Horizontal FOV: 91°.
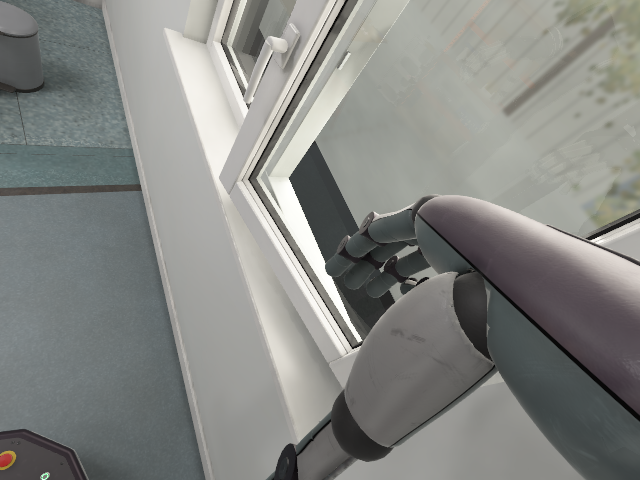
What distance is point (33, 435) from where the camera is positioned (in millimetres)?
988

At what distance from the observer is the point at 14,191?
5.048 feet

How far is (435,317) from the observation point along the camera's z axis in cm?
7.8

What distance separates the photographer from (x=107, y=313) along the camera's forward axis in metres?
1.477

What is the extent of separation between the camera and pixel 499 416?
38.8cm

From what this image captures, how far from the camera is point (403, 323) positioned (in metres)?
0.083

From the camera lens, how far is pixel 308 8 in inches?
20.24

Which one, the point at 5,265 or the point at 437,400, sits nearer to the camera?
the point at 437,400

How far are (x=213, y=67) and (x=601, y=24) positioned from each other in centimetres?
189.6

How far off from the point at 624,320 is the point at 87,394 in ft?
5.637

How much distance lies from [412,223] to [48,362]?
170.2 cm

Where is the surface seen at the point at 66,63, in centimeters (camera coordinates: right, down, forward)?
(-169.0, -117.6, 208.9)

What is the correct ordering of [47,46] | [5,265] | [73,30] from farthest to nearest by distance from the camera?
1. [73,30]
2. [47,46]
3. [5,265]

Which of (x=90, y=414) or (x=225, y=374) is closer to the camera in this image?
(x=225, y=374)

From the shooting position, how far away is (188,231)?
4.258 feet

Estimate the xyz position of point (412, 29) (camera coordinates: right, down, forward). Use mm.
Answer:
(699, -1590, 2367)

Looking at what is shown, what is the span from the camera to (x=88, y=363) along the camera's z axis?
1.346 m

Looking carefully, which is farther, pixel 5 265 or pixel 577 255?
pixel 5 265

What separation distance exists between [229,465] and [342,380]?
0.774 m

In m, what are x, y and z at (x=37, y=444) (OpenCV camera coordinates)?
(-0.884, 0.640, 0.981)

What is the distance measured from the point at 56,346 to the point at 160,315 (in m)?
0.410

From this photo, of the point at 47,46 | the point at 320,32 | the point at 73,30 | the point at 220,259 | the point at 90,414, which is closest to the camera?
the point at 320,32

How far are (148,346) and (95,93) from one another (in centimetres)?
173.3
